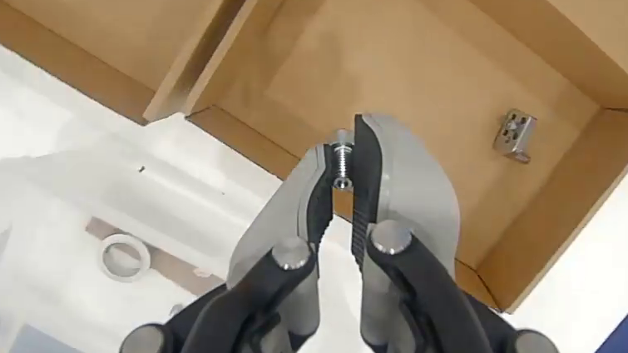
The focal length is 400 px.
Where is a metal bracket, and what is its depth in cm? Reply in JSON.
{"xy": [516, 136], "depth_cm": 35.3}
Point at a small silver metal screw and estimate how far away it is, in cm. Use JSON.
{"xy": [342, 161], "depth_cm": 12.5}
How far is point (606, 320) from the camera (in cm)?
43.3
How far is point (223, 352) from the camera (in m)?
0.067
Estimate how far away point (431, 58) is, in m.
0.352
